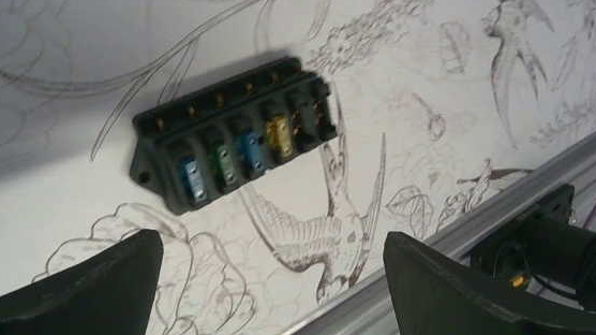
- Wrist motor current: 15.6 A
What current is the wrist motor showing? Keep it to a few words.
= 15.6 A
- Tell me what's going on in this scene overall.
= A black fuse box with a few coloured fuses sits on a pale surface decorated with swirling lines and plant-like drawings. Two dark gripper fingers show at the bottom of the view. Beyond the surface's edge at the lower right there is a dark, shadowy object that is hard to make out.
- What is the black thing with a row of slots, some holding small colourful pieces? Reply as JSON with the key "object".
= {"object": "fuse box"}
- How wide must the gripper open to fit around the fuse box at (236, 133), in m? Round it. Number only.
= 0.05
- How long would the fuse box at (236, 133) be if I held it up to a ruler, in m? Round it. Number only.
= 0.10
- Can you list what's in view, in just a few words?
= Fuse box, patterned tabletop, gripper fingers, dark object at lower right
